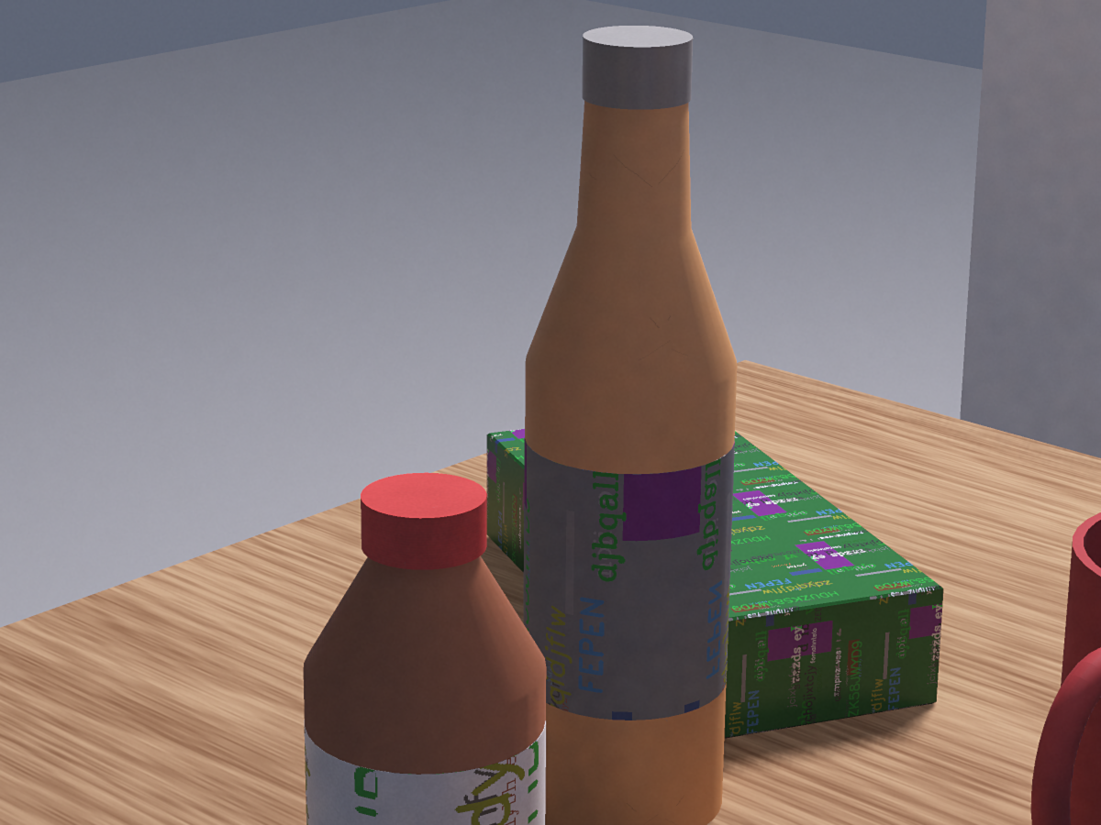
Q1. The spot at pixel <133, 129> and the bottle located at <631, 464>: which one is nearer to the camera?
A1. The bottle located at <631, 464>.

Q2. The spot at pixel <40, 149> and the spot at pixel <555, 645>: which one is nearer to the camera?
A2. The spot at pixel <555, 645>.

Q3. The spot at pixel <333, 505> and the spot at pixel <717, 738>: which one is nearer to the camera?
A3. The spot at pixel <717, 738>.

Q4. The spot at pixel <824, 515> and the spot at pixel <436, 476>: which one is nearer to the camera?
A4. The spot at pixel <436, 476>.

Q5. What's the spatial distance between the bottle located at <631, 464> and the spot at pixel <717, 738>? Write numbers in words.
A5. Four inches.

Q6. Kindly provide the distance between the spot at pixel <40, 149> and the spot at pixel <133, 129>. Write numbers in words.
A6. Nine inches.

